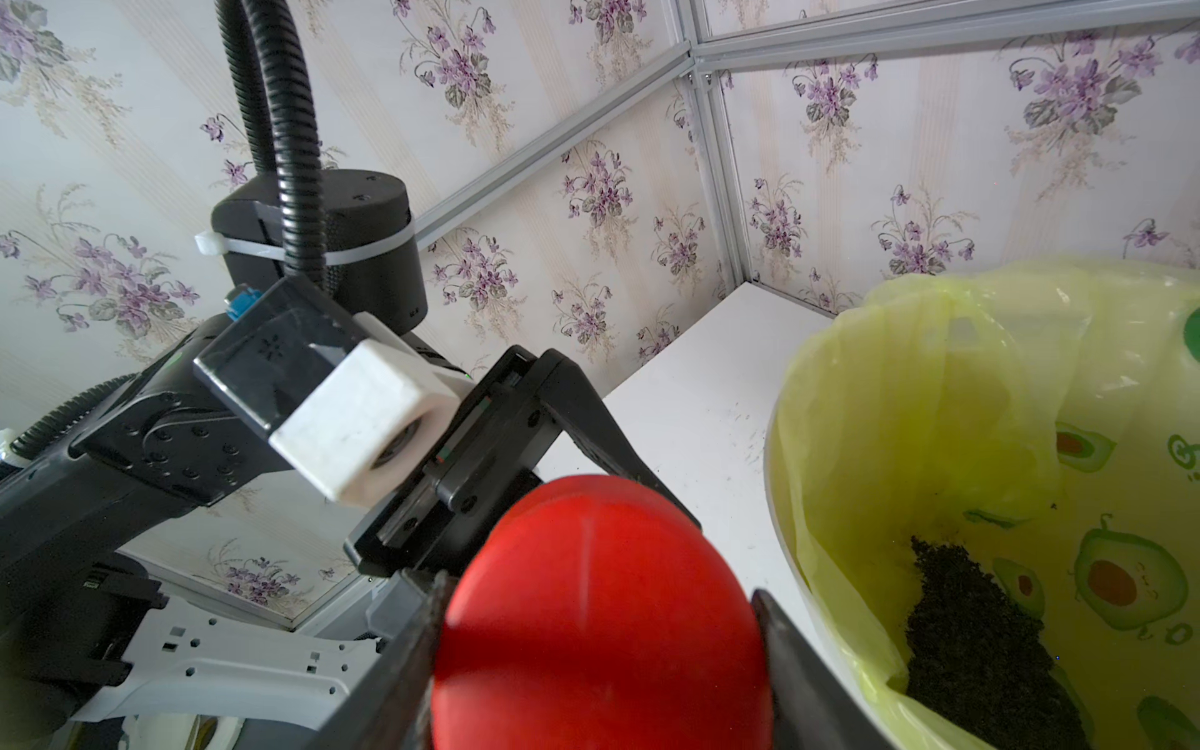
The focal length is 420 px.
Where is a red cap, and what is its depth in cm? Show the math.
Position in the image: (602, 647)
Opposite edges: (447, 613), (752, 613)
Size in the image = 752 - 447 = 305 px
Real size ≈ 6.0 cm
Distance = focal length * real size / size in the image = 420 * 6.0 / 305 = 8.3 cm
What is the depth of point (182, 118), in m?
0.422
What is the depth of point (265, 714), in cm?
34.8
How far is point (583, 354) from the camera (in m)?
0.784
